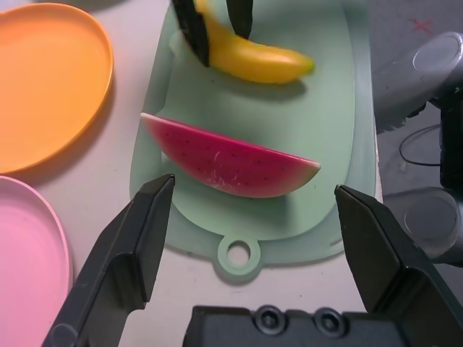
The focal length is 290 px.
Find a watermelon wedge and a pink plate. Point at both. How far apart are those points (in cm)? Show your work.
Watermelon wedge: pixel (240, 168), depth ≈ 18.8 cm
Pink plate: pixel (36, 280), depth ≈ 23.1 cm
Gap in the image plane ≈ 18.8 cm
Depth gap = 23.1 − 18.8 = 4.3 cm
Total distance = √(gap in the image plane² + depth gap²) = √(18.8² + 4.3²) = 19.3 cm
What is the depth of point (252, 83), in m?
0.260
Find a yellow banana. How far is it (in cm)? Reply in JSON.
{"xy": [248, 61], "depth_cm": 24.1}
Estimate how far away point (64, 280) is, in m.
0.224
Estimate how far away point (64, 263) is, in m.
0.227
